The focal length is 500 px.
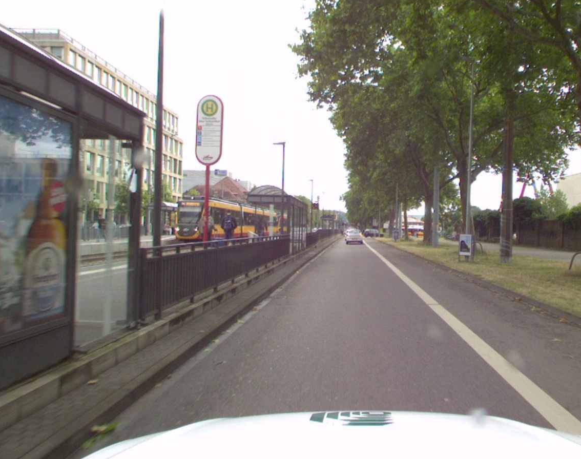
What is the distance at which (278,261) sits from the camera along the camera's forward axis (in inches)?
713

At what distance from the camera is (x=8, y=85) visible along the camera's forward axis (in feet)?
12.6

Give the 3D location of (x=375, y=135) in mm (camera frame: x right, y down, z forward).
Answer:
(5289, -5635, 29730)

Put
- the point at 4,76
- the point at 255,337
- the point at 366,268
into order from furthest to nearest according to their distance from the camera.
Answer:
the point at 366,268 > the point at 255,337 > the point at 4,76

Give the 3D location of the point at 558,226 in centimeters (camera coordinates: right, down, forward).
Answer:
(2052, -23, 3597)

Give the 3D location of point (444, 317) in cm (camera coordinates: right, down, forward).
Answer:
(268, 151, 834)

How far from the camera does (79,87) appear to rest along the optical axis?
15.6 ft

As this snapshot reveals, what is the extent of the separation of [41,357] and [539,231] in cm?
4152

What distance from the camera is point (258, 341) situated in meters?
7.06

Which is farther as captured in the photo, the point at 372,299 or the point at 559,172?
the point at 559,172

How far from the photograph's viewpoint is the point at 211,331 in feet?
23.7

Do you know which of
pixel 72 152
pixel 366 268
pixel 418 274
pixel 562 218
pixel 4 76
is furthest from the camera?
pixel 562 218

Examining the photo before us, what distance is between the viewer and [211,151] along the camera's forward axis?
10038 mm

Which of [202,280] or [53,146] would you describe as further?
[202,280]

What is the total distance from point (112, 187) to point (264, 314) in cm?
439

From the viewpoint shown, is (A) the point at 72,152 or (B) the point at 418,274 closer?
(A) the point at 72,152

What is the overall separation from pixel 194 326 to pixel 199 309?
655mm

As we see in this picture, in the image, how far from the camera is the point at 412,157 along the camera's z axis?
41316 millimetres

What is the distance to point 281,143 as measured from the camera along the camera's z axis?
20219 millimetres

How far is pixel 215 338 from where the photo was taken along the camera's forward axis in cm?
718

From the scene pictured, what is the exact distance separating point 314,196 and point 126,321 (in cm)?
3737

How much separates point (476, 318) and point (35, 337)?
21.4ft

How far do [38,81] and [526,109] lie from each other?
73.1 ft
